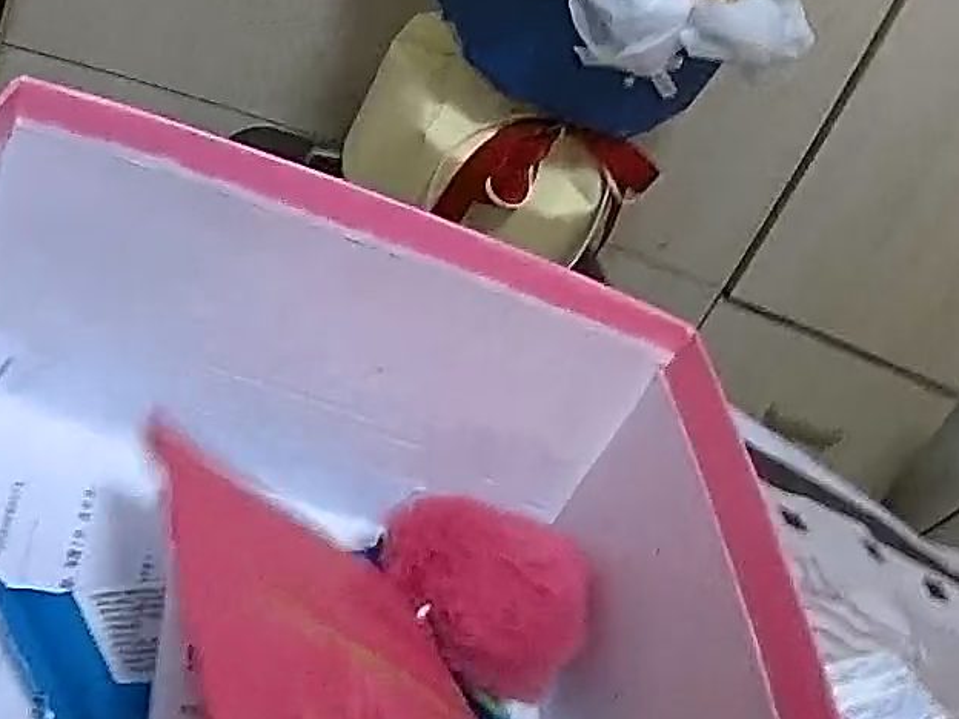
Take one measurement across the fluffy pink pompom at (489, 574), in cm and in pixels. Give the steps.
Physical span ≈ 6.2 cm
Edges: (432, 495), (560, 672)
Span in pixels = √((560 − 432)² + (672 − 495)²) = 218 px
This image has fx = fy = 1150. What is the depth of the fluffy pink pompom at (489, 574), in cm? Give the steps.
Distance from the camera = focal length × physical span ÷ span in pixels = 1150 × 6.2 ÷ 218 = 32.7 cm
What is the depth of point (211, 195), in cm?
29.6
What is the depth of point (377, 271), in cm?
30.9
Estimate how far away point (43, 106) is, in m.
0.281
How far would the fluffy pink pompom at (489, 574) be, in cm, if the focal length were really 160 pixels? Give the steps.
Distance from the camera = focal length × physical span ÷ span in pixels = 160 × 6.2 ÷ 218 = 4.6 cm
